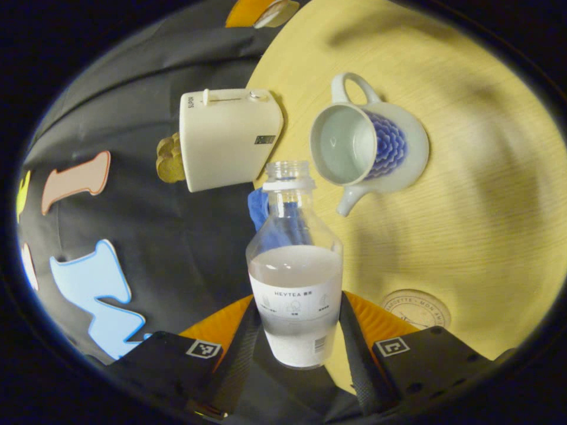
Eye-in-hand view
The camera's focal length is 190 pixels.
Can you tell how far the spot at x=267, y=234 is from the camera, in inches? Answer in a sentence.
The range from the camera to the spot at x=267, y=234 is 4.1 in.
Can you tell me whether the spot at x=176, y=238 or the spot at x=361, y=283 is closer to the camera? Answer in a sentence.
Out of the spot at x=176, y=238 and the spot at x=361, y=283, closest to the camera is the spot at x=361, y=283.
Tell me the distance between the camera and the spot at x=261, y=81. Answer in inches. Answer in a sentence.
The camera depth at the spot at x=261, y=81 is 13.1 in.
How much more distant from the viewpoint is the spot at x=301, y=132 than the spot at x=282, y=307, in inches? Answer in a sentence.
Behind the spot at x=282, y=307, at a greater camera distance, sits the spot at x=301, y=132, by 6.8 in.
